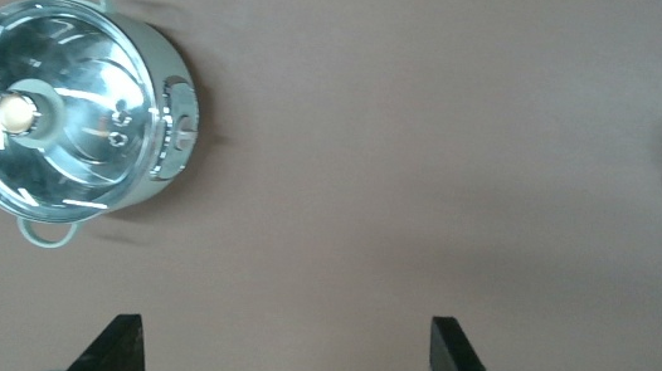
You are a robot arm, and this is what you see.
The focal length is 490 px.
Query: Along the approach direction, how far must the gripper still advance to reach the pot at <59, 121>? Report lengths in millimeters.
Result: About 333 mm
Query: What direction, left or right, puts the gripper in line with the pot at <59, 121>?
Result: Left
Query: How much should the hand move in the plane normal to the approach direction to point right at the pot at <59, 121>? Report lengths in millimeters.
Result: 251 mm to the left, 71 mm up
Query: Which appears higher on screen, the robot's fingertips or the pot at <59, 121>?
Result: The pot at <59, 121>
